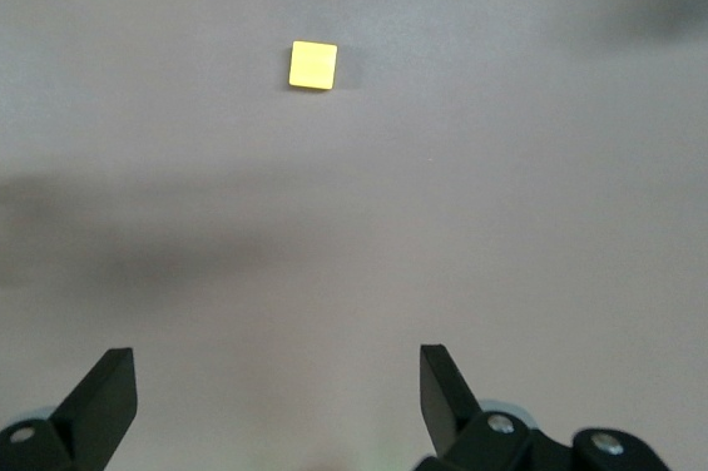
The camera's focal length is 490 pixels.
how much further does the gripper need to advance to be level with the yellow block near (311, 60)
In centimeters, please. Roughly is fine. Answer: The yellow block near (311, 60) is 40 cm ahead.
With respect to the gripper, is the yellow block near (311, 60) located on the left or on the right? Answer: Pretty sure it's right.
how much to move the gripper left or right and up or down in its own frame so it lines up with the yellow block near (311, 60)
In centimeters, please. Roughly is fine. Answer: You'd move 2 cm to the right and 15 cm up.
